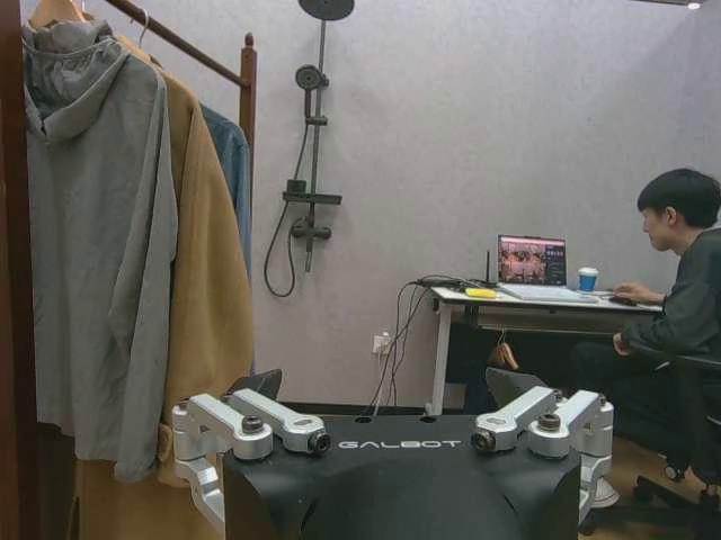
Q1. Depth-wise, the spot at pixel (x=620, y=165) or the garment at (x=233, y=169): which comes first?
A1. garment at (x=233, y=169)

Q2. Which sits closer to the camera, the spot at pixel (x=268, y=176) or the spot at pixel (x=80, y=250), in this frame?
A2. spot at pixel (x=80, y=250)

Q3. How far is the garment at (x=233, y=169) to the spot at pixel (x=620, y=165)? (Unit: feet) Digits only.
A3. 6.8

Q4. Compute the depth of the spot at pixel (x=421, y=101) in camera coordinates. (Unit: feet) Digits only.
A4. 7.0

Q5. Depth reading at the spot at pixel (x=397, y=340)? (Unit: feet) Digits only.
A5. 7.4

